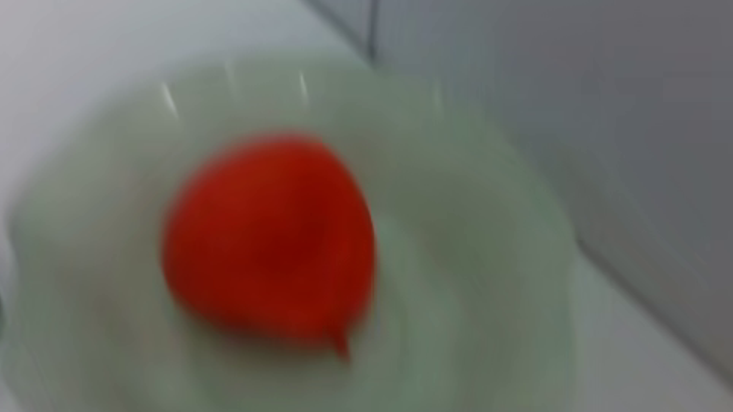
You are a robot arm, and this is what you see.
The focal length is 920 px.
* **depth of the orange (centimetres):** 35
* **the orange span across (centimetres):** 8
